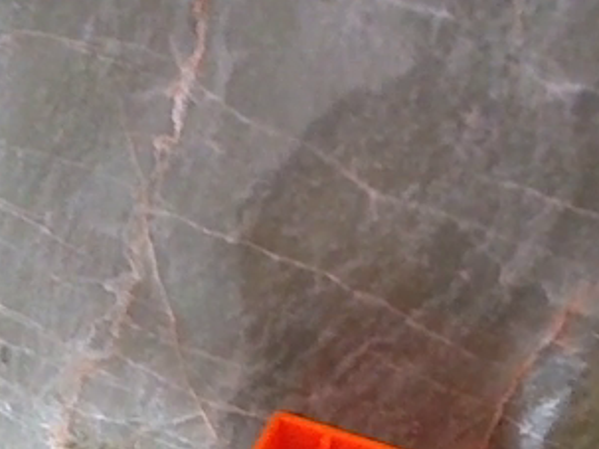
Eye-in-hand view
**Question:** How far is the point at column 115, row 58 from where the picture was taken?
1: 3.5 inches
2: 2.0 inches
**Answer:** 1: 3.5 inches

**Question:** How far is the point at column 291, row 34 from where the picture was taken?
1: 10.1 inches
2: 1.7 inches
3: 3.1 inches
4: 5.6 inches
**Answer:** 3: 3.1 inches

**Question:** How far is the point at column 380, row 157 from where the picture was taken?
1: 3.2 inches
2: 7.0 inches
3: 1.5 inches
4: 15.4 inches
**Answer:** 1: 3.2 inches

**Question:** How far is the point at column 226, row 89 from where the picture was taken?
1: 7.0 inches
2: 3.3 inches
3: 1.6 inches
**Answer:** 2: 3.3 inches

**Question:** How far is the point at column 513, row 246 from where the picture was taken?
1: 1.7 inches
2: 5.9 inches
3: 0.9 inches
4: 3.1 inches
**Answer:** 4: 3.1 inches

